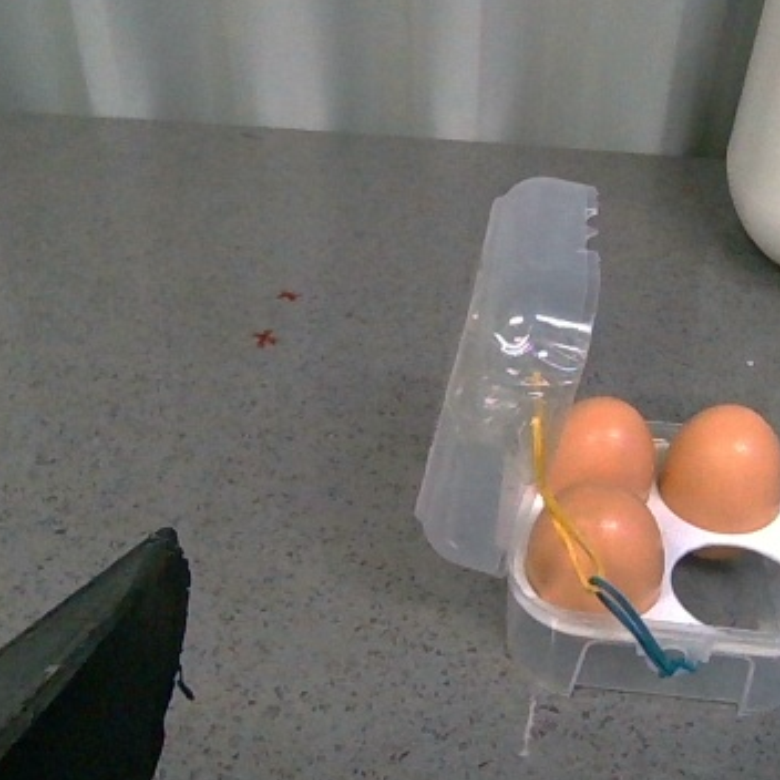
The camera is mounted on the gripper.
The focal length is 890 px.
Q1. Which one, up or down in the camera frame, makes the tool point straight at the box at (670, 663)?
A1. down

Q2. remaining end effector advance to the box at (670, 663)?
A2. approximately 98 mm

Q3. Lateral offset direction of the box at (670, 663) relative to the TCP: left or right?
A3. right

